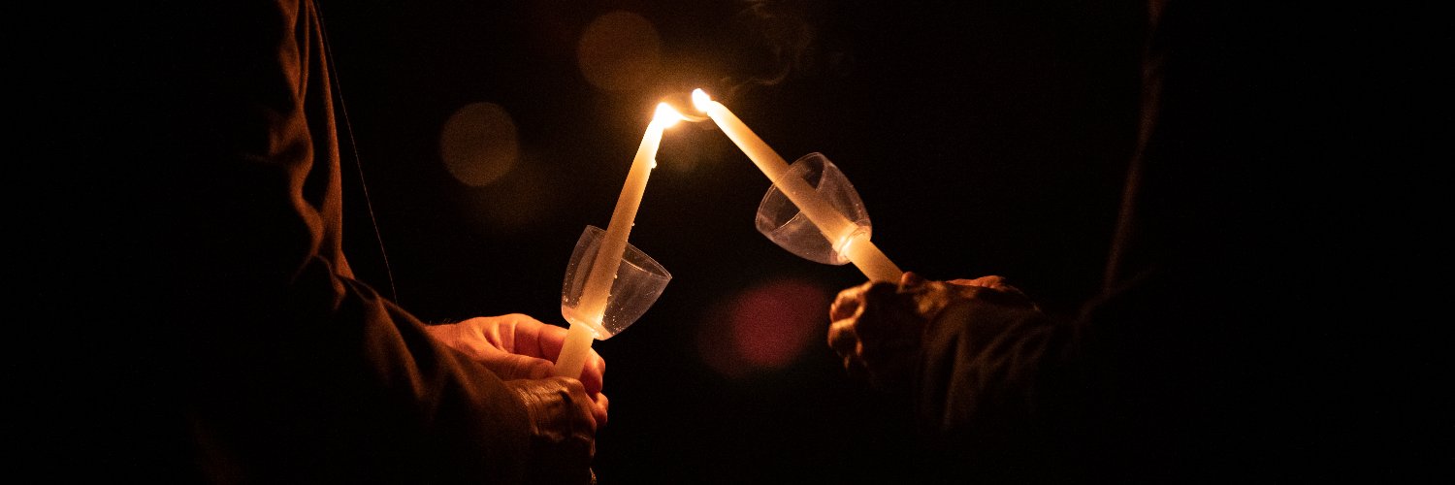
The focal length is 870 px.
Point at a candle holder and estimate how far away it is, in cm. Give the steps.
Location: (623, 287)
Edges: (562, 284), (665, 287)
Span in the image = √((665 − 562)² + (287 − 284)²) = 103 px
Real span ≈ 6.0 cm
Distance from the camera = focal length × real span ÷ span in the image = 870 × 6.0 ÷ 103 = 50.7 cm
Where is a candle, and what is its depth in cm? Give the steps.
Location: (611, 248)
Edges: (567, 376), (663, 102)
Span in the image = √((663 − 567)² + (376 − 102)²) = 290 px
Real span ≈ 15.9 cm
Distance from the camera = focal length × real span ÷ span in the image = 870 × 15.9 ÷ 290 = 47.7 cm
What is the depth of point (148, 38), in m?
0.305
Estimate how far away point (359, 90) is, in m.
0.701
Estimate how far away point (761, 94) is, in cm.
67.4
